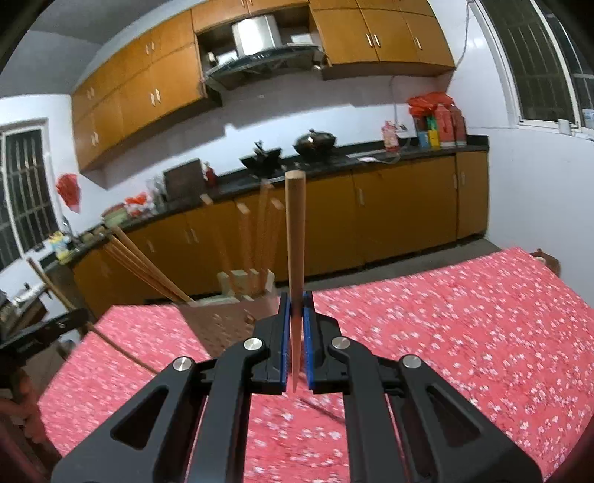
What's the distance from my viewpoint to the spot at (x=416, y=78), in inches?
58.3
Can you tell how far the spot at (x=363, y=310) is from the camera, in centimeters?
38.3
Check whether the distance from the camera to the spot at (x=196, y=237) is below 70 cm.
no
